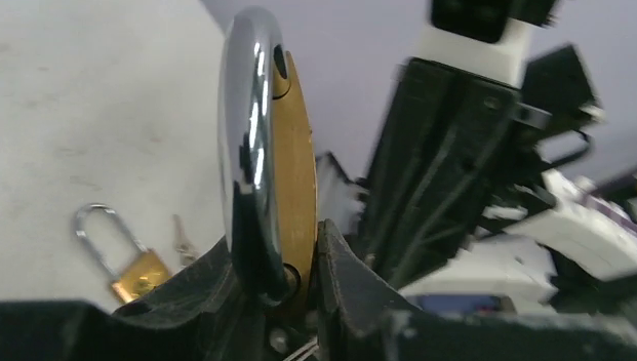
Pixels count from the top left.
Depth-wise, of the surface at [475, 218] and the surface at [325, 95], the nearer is the surface at [475, 218].
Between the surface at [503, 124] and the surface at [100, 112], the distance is 396 millimetres.
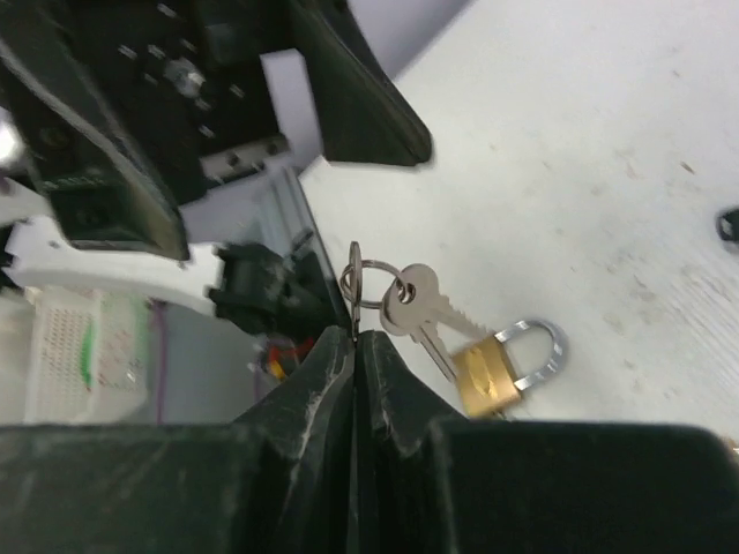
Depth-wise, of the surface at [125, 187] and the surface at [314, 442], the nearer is the surface at [314, 442].
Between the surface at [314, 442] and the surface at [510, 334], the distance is 404 millimetres.
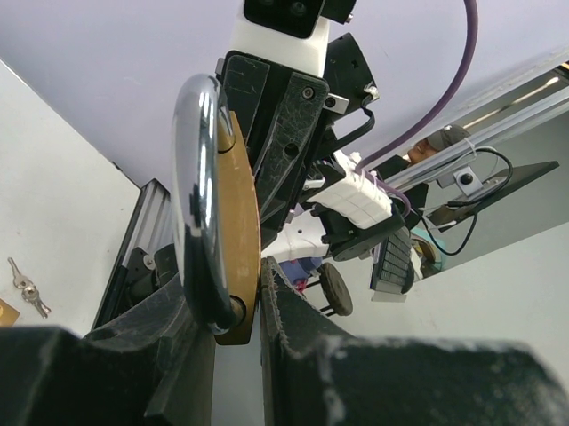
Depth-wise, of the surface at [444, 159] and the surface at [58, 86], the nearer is the surface at [58, 86].
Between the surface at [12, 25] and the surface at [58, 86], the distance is 116 millimetres.
